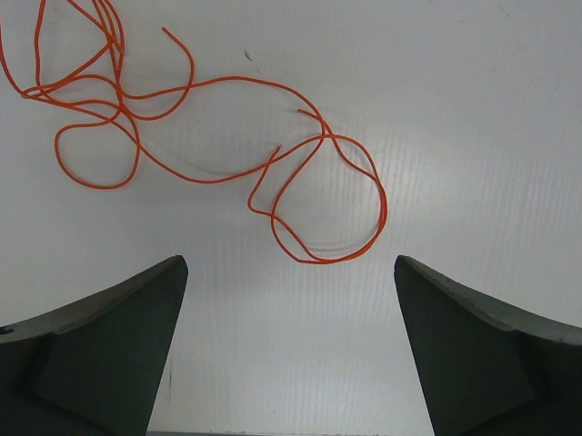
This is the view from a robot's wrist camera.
**Question:** What distance separates pixel [318, 125] from the camera, in inches? Return JSON.
**Answer:** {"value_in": 8.9}

**Question:** Which lies at a shorter distance from the camera: pixel [357, 72] or pixel [180, 417]? Return JSON.
**Answer:** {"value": "pixel [357, 72]"}

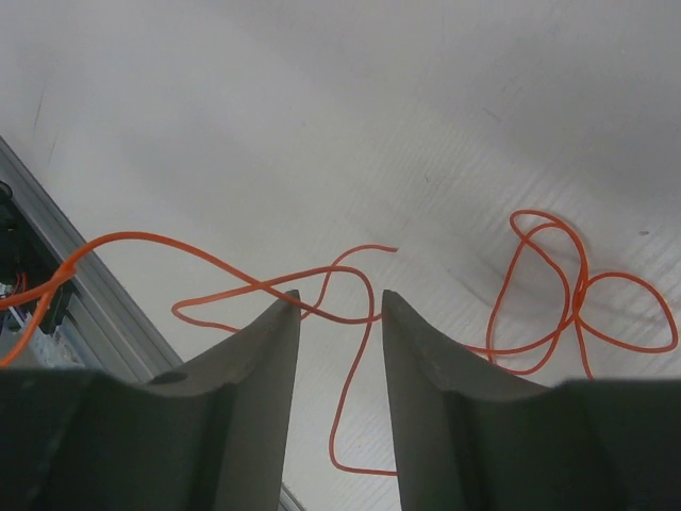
**Question:** What distance separates pixel [657, 73] from the camera, in inches? Return JSON.
**Answer:** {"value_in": 6.6}

**Question:** Which lies at a shorter distance from the camera: pixel [543, 396] or pixel [457, 378]? Return JSON.
**Answer:** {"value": "pixel [543, 396]"}

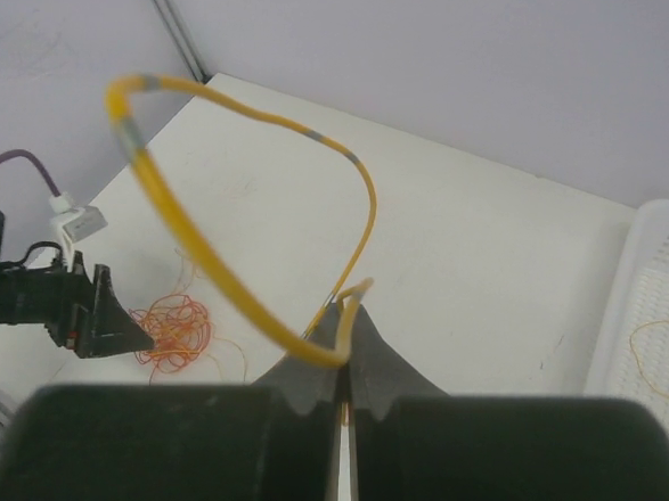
**Question:** What distance separates pixel [571, 128] from the camera, in inches? Return JSON.
**Answer:** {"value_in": 23.6}

**Question:** Which lies at a shorter distance from the camera: pixel [572, 29] or pixel [233, 401]? Return JSON.
**Answer:** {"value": "pixel [233, 401]"}

